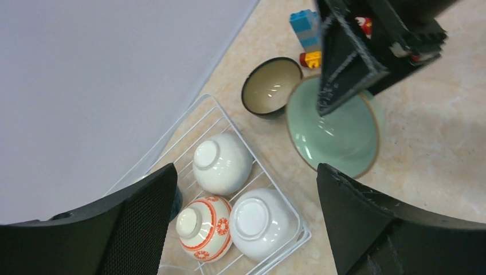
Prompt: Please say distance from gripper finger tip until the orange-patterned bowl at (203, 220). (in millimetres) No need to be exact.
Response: around 278 millimeters

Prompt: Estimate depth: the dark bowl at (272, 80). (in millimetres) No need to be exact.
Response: around 493 millimeters

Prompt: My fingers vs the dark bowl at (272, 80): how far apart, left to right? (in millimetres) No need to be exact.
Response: 50 millimeters right

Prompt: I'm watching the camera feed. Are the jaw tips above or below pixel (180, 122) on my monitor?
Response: below

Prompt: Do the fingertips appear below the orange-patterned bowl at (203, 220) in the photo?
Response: no

